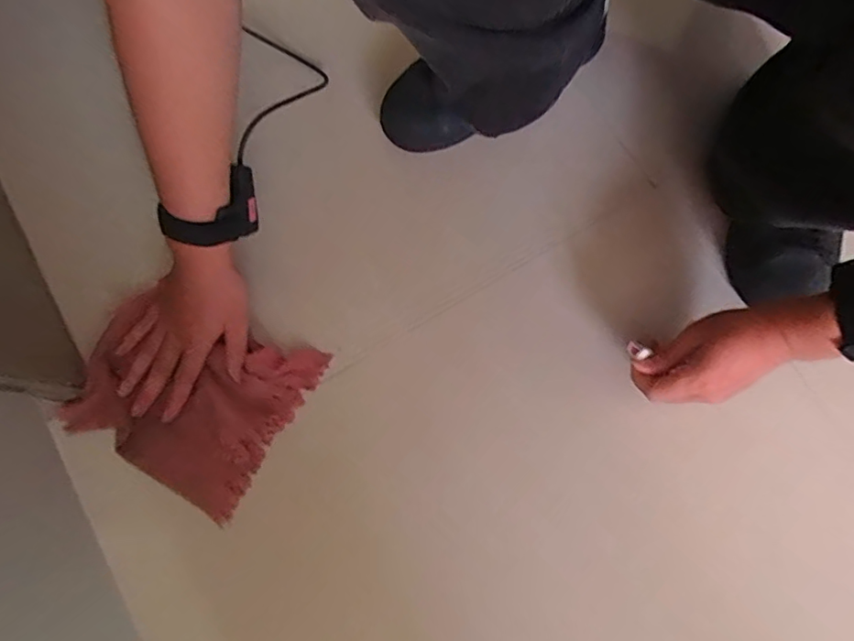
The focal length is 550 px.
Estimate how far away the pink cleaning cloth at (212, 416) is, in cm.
55.1
